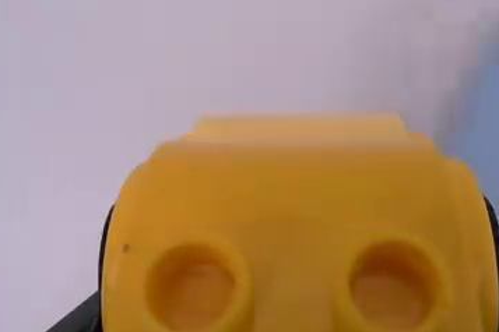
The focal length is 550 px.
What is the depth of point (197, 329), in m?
0.065
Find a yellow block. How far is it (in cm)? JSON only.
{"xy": [301, 292], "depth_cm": 6.7}
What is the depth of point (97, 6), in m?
0.201
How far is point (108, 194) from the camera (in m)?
0.186
